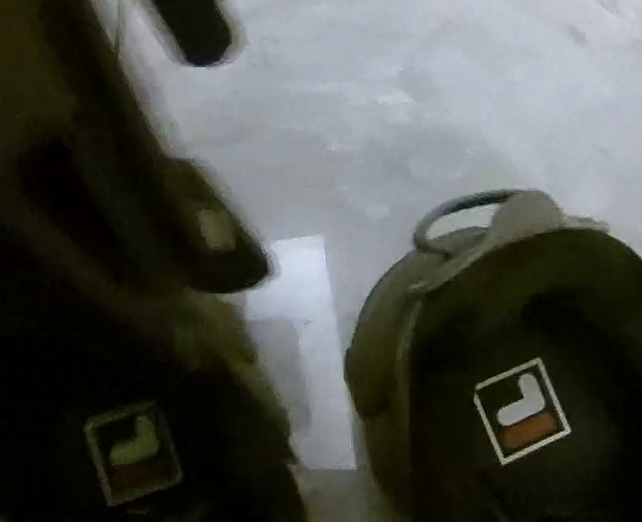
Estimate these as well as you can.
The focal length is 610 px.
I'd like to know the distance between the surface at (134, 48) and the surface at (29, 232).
I get 24.8cm.
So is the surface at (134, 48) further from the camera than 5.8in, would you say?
yes
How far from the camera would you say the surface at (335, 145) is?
Roughly 26.4cm.
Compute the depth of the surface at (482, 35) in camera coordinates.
Somewhere near 29.5cm.
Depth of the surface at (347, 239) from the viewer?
Its depth is about 24.7cm.
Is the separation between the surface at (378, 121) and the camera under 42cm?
yes
